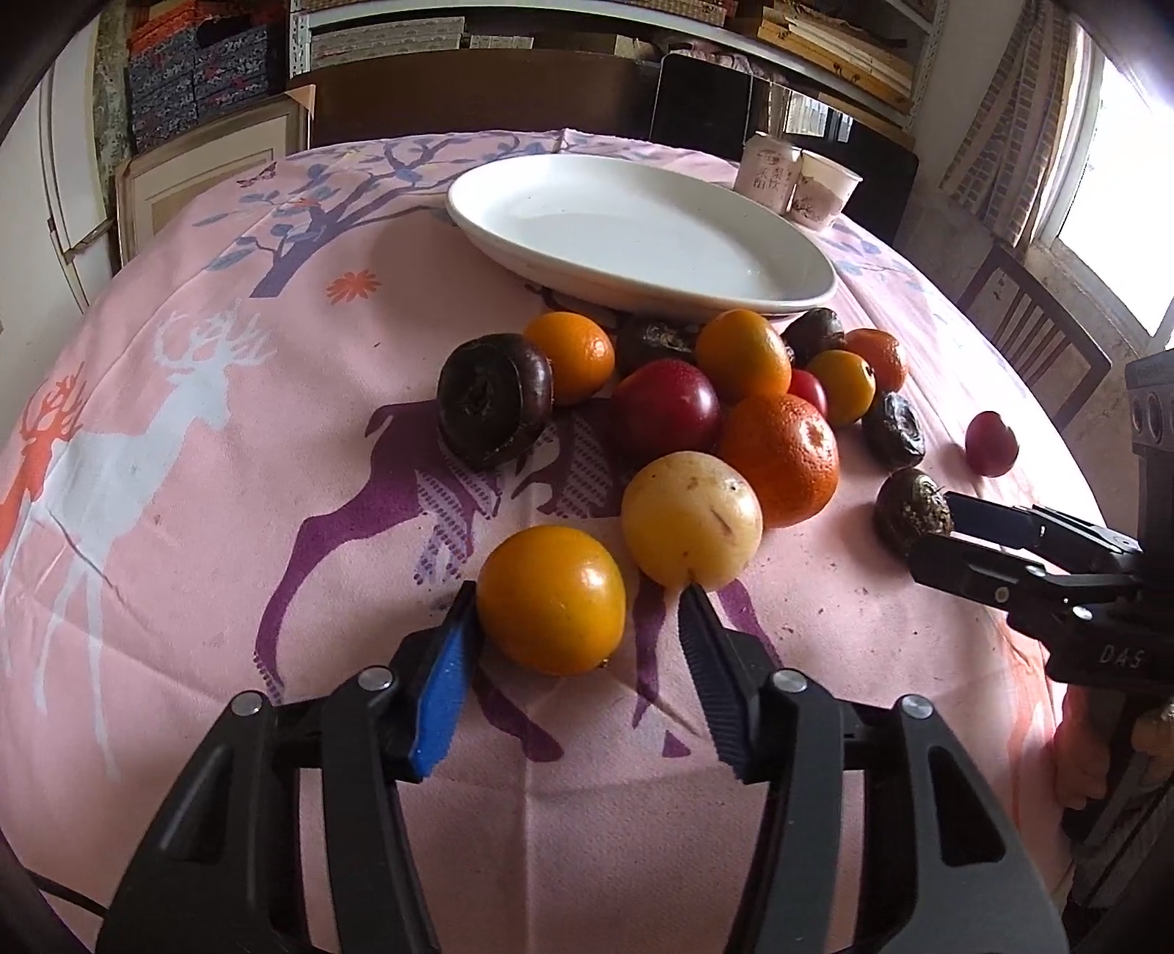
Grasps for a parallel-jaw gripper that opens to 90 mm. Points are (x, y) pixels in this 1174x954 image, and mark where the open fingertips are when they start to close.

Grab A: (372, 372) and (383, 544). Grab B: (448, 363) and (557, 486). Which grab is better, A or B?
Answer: B

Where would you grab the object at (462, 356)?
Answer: [[384, 395], [613, 454]]

